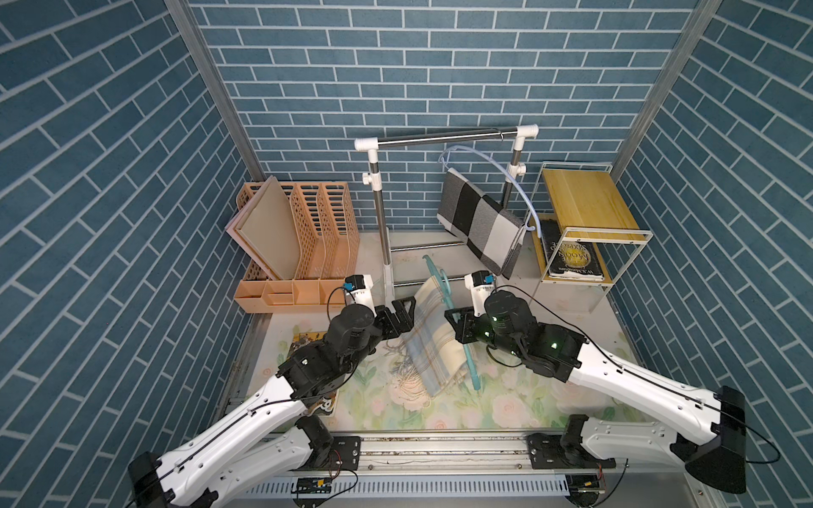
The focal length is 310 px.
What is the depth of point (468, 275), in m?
0.655
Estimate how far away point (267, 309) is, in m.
0.982
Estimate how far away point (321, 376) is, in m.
0.491
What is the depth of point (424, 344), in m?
0.860
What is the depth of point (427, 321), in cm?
85.3
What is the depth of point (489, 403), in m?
0.831
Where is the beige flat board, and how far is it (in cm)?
(270, 234), 100.5 cm
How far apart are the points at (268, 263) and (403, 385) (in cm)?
52.7
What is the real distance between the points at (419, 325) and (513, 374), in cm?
30.2
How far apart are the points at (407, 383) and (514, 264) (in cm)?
46.4
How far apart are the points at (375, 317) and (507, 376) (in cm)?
47.3
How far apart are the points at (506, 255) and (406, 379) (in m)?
0.449
